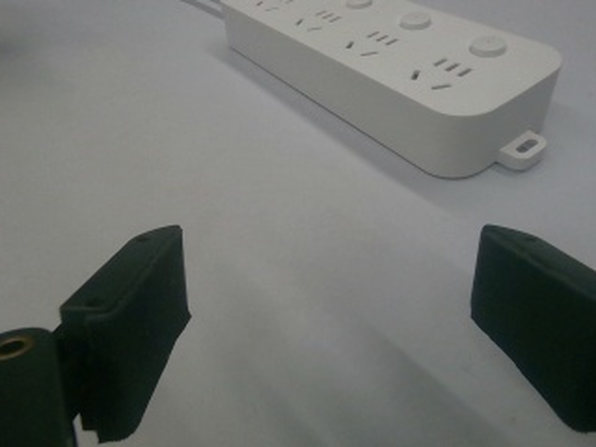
### Give me the range from the camera to the spot at pixel (269, 267). Report lengths in mm.
153 mm

### Who is nearer to the camera, the spot at pixel (375, 382) or the spot at pixel (269, 164)?
the spot at pixel (375, 382)

### Which has the lower depth value, the spot at pixel (416, 25) or the spot at pixel (103, 364)?
the spot at pixel (103, 364)

### Is it the spot at pixel (233, 71) or the spot at pixel (405, 393) that's closer to the camera?
the spot at pixel (405, 393)

